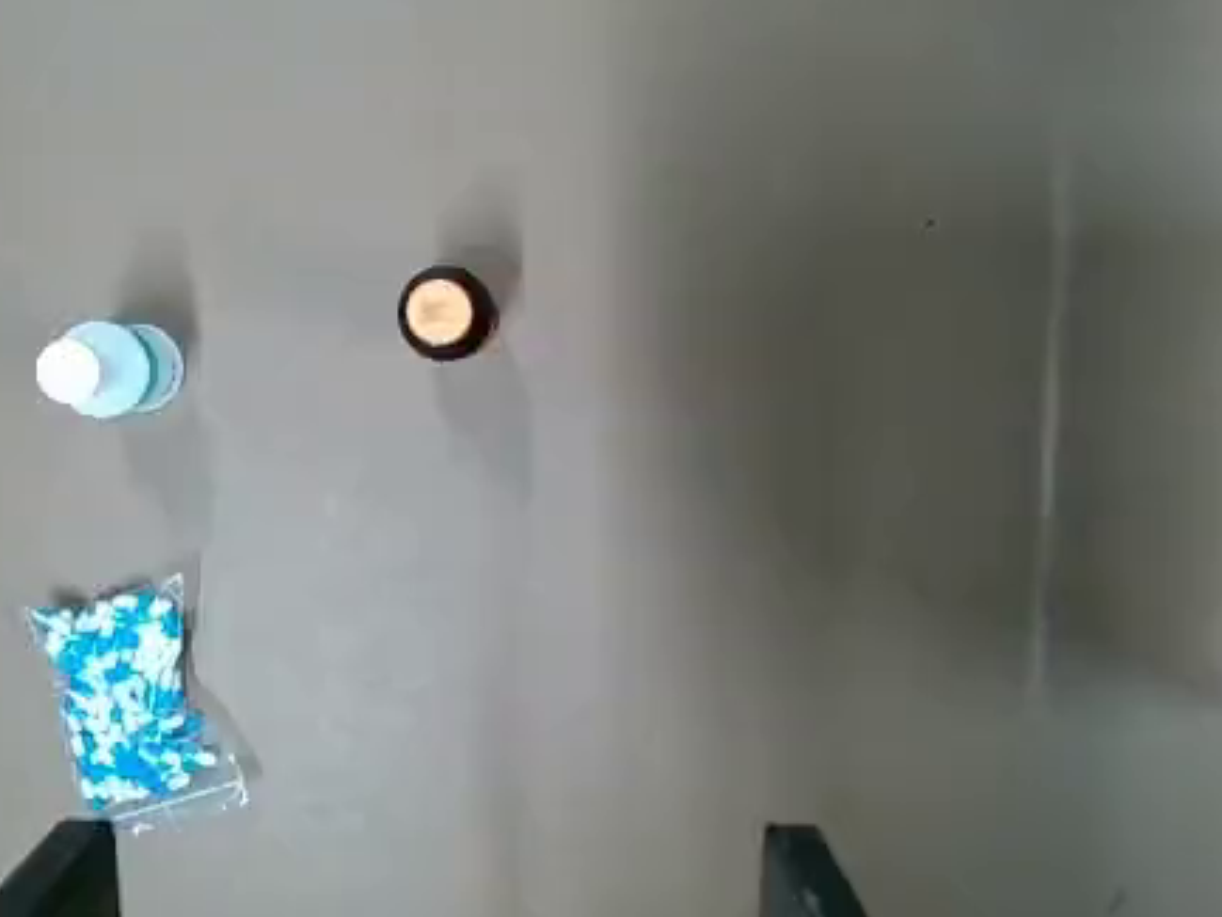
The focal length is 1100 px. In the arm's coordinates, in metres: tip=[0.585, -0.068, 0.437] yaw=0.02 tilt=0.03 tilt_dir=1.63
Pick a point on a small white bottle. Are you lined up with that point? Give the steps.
Small white bottle: pixel (108, 371)
Going straight down, the gripper lands at: (504, 499)
Offset right in the image ~ -0.181 m
Offset up in the image ~ 0.071 m
Image right, in the arm's axes = (cos(yaw), sin(yaw)) = (cos(0.02), sin(0.02)) = (1.000, 0.020)
Image up, in the arm's axes = (-sin(yaw), cos(yaw)) = (-0.020, 1.000)
Move = offset right * image right + offset up * image up = -0.181 * (1.000, 0.020) + 0.071 * (-0.020, 1.000) = (-0.182, 0.067) m
Goal = tip + move = (0.585, -0.068) + (-0.182, 0.067) = (0.403, -0.001) m
Distance to move = sqrt((-0.182)**2 + 0.067**2) = 0.194 m
Lined up (within 0.02 m)? 0.194 >= 0.02, so no
